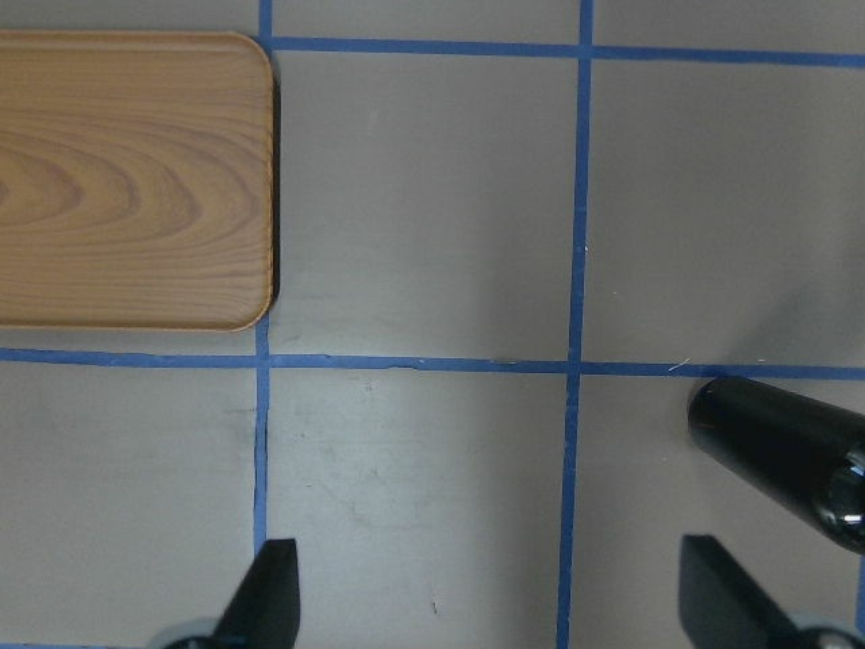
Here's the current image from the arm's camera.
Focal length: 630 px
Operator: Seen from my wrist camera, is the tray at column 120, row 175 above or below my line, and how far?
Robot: 0.139 m up.
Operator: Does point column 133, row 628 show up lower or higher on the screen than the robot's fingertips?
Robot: Lower.
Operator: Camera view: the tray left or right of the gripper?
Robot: Left.
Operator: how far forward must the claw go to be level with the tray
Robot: 0.329 m.
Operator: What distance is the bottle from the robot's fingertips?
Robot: 0.272 m.
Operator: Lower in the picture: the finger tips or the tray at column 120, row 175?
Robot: The finger tips.
